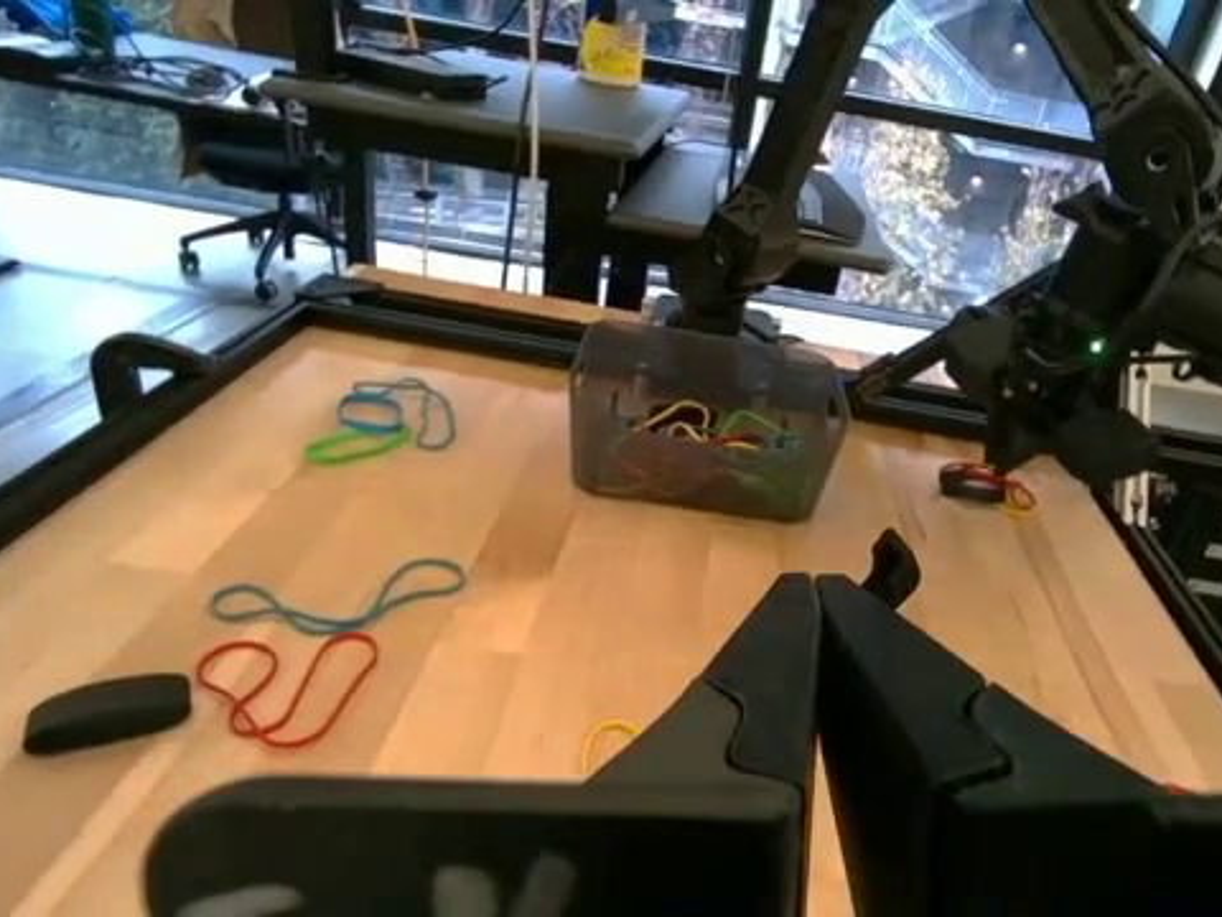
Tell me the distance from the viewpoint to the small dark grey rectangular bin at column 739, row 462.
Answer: About 565 mm.
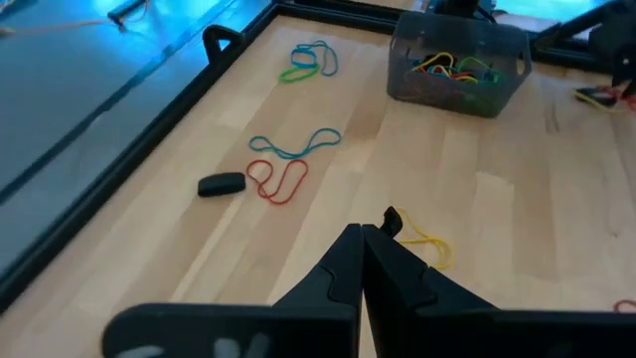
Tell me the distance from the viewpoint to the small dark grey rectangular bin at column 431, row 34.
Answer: About 544 mm.
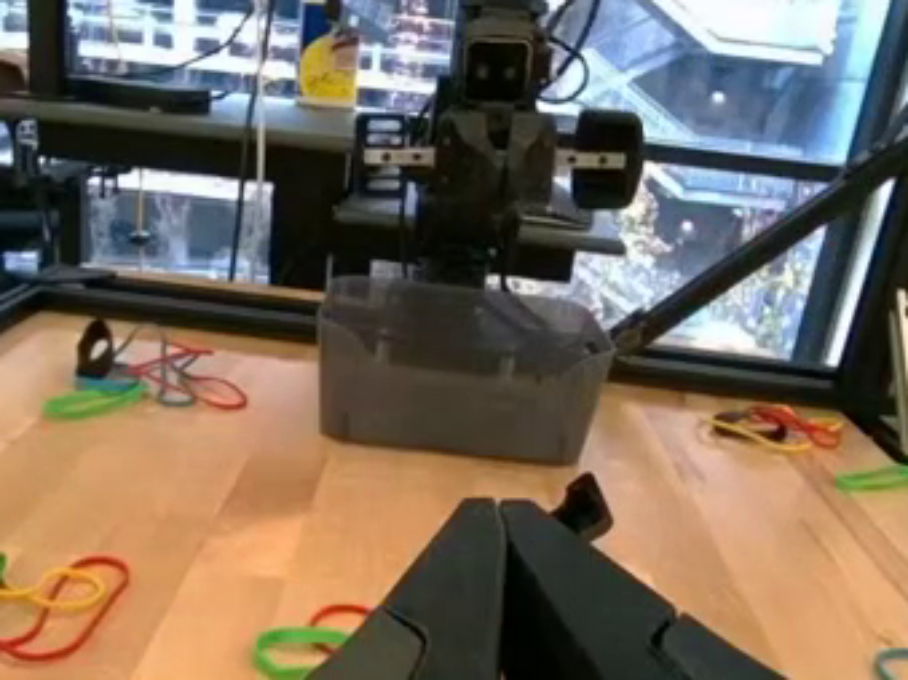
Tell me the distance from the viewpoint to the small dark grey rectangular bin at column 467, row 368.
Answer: About 552 mm.
